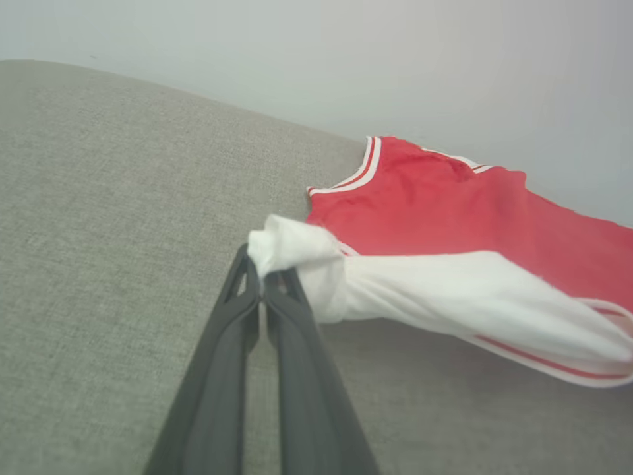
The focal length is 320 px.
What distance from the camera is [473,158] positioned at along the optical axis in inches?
23.26

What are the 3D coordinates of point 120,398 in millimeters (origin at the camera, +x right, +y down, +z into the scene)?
(-81, 67, 126)

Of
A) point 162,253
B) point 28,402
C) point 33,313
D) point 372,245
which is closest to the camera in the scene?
point 28,402

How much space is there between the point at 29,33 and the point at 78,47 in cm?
8.7

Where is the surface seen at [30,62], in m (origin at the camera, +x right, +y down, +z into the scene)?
(-0.312, -0.192, 0.305)

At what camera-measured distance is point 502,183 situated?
345mm

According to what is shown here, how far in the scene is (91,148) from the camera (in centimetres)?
22.2

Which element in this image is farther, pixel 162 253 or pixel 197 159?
pixel 197 159

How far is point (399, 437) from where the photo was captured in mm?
157

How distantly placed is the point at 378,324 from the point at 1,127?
0.31 m

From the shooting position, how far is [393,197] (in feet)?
0.94

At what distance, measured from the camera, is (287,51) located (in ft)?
1.55

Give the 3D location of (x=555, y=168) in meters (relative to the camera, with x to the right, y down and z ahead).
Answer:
(0.419, -0.122, 0.605)

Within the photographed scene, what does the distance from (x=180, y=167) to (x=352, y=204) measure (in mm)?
137

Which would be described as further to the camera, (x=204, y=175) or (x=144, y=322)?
(x=204, y=175)

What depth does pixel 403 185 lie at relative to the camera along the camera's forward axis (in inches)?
12.05

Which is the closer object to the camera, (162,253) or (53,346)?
(53,346)

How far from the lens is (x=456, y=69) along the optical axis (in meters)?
0.49

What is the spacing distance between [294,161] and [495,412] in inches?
8.98

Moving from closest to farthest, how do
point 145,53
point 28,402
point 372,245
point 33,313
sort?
point 28,402, point 33,313, point 372,245, point 145,53

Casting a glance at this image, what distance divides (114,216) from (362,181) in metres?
0.20

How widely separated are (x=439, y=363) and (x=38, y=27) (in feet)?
2.31

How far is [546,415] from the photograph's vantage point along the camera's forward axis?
0.19 metres
